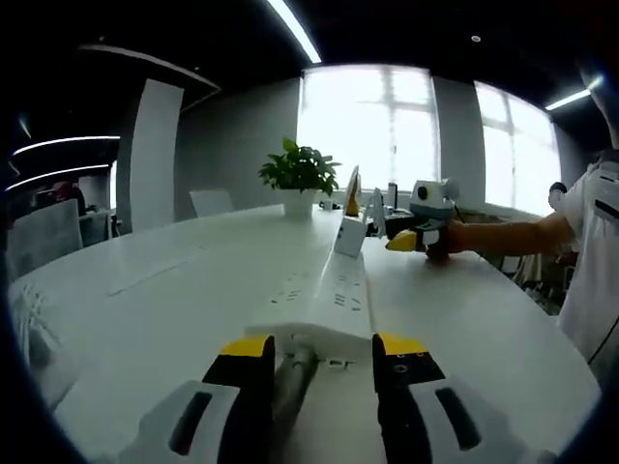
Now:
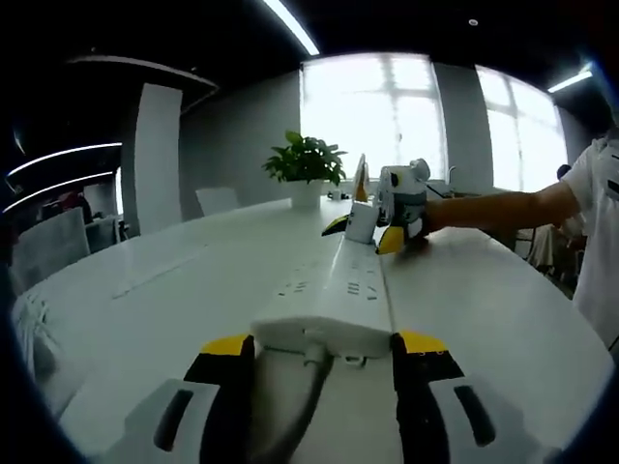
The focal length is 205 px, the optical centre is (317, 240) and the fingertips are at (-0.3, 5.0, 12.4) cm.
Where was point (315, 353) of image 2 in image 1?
[302, 356]
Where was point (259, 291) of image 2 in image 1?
[252, 297]
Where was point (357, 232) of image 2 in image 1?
[346, 246]
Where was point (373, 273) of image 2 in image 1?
[359, 285]
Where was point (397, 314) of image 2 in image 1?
[379, 325]
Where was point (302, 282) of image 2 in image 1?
[293, 291]
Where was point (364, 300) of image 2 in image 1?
[349, 310]
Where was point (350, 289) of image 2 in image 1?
[337, 300]
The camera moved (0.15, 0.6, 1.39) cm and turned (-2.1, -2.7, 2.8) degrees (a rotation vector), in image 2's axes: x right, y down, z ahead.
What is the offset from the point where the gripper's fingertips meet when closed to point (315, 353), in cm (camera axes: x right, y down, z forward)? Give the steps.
In image 1: (302, 356)
Lens distortion: too large to triangulate
Depth by eye ≈ 10.6 cm
Right of the camera ≈ -0.1 cm
Down from the camera ≈ 6.6 cm
From the fingertips = (right, down, depth) − fingertips = (-0.1, 6.6, 10.6) − (-0.3, 5.0, 12.4) = (0.2, 1.6, -1.8) cm
If I closed now, would that point be between the fingertips? maybe
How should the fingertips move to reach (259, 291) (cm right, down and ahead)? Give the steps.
In image 1: (252, 297)
Lens distortion: small
Without the rotation = (252, 297) rotated by (2.1, 2.7, -2.8) degrees = (266, 291)
Disparity in x = 266 − 259 = 7 px, too small to triangulate
Depth by eye ≈ 20.5 cm
Right of the camera ≈ -6.0 cm
Down from the camera ≈ 5.4 cm
From the fingertips = (right, down, depth) − fingertips = (-6.0, 5.4, 20.5) − (-0.3, 5.0, 12.4) = (-5.7, 0.4, 8.1) cm
If I closed now, would that point be between the fingertips? no
